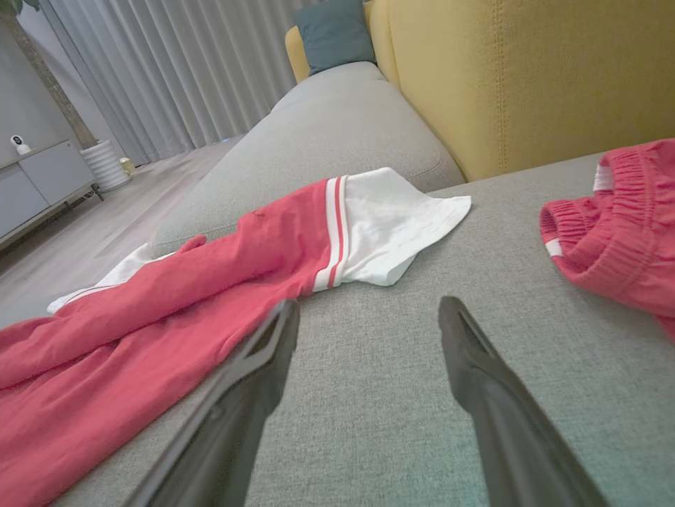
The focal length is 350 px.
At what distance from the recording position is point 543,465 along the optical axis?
0.181 feet

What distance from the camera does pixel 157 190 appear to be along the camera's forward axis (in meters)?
2.614

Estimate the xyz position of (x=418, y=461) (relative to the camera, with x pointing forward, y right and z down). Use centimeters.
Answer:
(13.2, 3.3, 8.4)

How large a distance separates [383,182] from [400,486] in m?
0.229

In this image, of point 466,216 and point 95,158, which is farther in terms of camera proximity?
point 95,158

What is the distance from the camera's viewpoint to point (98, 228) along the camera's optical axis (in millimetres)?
2209

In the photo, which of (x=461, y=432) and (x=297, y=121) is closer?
(x=461, y=432)

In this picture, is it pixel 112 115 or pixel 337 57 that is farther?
pixel 112 115

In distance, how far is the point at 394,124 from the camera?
707 millimetres

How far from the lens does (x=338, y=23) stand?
2350 millimetres

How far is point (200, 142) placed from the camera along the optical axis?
12.208ft

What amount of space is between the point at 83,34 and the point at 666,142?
4.357 metres

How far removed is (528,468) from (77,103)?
424.3cm

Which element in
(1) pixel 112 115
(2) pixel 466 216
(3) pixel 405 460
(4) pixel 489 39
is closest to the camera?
(3) pixel 405 460

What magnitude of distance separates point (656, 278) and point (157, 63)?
4.061m

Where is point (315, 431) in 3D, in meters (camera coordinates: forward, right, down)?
(0.156, -0.010, 0.083)

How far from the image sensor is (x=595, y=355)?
0.473 ft

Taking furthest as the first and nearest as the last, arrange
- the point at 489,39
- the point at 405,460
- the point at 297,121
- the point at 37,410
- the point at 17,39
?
the point at 17,39 > the point at 297,121 > the point at 489,39 > the point at 37,410 > the point at 405,460

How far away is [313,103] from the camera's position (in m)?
1.145

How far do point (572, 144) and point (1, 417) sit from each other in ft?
1.989

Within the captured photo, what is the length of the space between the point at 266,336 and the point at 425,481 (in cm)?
9.0

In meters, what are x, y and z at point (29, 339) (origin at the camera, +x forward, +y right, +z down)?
(0.278, -0.242, 0.067)

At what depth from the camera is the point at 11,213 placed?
2.198 m
